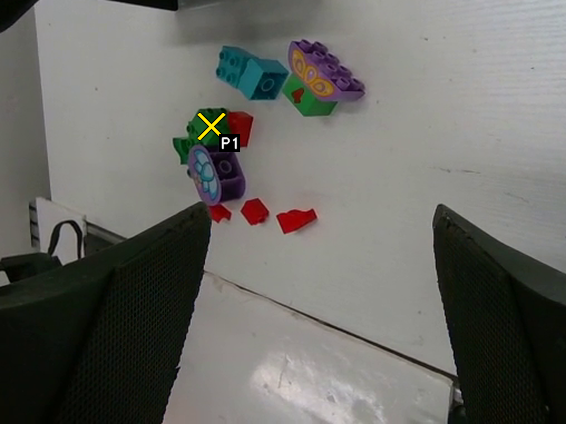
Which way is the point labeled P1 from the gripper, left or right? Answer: Left, that's it.
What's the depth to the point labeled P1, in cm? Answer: 41.9 centimeters from the camera.
